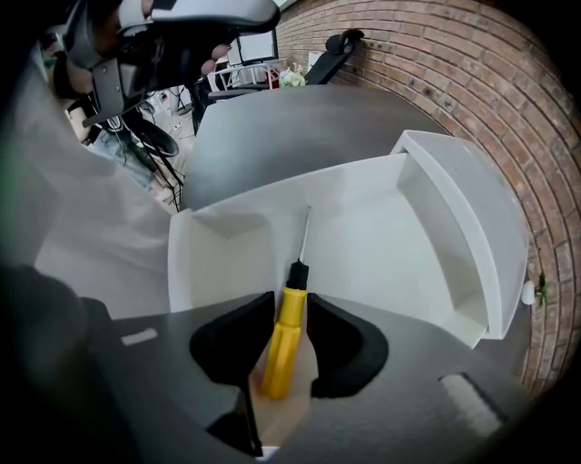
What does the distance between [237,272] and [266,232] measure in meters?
0.046

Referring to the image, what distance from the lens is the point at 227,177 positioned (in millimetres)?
176

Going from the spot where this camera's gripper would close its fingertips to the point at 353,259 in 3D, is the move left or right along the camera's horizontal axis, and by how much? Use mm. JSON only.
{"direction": "right", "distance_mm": 64}

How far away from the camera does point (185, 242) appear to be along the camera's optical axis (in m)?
0.083

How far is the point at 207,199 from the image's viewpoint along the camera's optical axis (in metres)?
0.162

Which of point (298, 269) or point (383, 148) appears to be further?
point (383, 148)

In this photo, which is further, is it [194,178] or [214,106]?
[214,106]

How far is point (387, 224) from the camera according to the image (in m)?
0.127

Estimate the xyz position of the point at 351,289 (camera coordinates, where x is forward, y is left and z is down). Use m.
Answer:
(0.106, -0.053, 0.055)

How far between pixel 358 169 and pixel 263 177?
0.115 metres

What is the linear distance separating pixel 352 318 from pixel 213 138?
33.4 centimetres

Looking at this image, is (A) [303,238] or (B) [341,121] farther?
(B) [341,121]

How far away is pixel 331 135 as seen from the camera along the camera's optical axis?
0.208 m

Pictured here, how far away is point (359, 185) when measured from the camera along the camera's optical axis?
122 mm

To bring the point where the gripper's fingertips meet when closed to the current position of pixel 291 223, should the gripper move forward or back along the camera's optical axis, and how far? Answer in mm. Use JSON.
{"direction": "forward", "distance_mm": 25}

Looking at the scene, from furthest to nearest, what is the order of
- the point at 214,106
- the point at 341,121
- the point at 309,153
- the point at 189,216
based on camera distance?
the point at 214,106 > the point at 341,121 > the point at 309,153 > the point at 189,216

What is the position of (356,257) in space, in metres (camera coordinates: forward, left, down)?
(0.117, -0.060, 0.029)

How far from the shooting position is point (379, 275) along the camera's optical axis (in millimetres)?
109

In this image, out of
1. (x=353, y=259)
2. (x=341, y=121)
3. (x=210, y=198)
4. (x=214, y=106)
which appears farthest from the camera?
(x=214, y=106)

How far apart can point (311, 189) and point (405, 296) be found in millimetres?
132

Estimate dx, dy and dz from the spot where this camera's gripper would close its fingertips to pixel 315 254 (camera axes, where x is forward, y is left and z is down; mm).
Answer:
(14, -29, -28)

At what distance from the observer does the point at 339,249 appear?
0.121 meters

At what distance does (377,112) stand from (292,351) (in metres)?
0.482

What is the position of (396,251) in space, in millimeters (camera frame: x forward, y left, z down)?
(116, -105, 26)

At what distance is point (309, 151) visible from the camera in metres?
0.190

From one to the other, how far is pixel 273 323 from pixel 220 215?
98 millimetres

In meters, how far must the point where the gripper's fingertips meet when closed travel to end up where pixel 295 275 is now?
0.016
